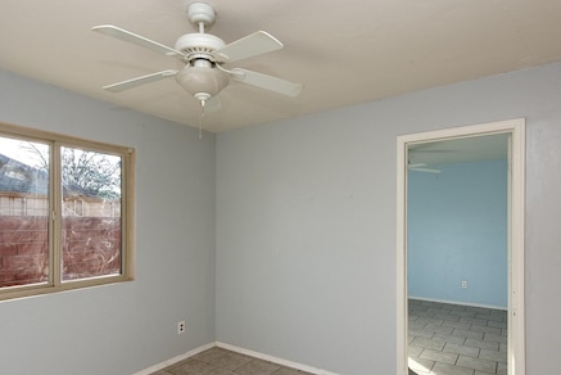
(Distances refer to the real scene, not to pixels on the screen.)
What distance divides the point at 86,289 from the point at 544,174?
11.5 ft

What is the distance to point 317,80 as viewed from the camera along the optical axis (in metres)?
2.63

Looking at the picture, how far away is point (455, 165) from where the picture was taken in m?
6.10

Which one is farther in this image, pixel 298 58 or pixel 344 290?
pixel 344 290

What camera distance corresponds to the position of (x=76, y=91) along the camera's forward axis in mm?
2838

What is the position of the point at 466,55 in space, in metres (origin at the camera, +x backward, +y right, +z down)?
(-2.29, 1.16, -0.82)

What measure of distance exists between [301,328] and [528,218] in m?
2.12

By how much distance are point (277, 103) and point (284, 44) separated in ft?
3.30

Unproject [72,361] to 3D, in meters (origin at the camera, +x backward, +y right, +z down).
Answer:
(-2.64, -1.64, 1.38)

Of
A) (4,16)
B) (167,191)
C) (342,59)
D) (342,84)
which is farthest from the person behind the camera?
(167,191)

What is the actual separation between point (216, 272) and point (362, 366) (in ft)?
6.13

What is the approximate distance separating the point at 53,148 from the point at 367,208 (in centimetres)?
263

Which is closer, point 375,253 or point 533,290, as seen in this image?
point 533,290

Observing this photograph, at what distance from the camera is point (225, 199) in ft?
13.2

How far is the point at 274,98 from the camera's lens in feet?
9.72

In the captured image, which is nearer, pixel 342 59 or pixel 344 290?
pixel 342 59

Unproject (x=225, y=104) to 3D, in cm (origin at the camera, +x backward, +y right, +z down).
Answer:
(-314, -49, -72)

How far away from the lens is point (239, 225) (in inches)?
153

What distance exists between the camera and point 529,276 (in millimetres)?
2352

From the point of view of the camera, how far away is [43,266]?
266 cm

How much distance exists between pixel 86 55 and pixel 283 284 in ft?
8.36

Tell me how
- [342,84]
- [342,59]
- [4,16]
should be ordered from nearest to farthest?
[4,16] → [342,59] → [342,84]

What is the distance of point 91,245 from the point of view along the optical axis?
118 inches
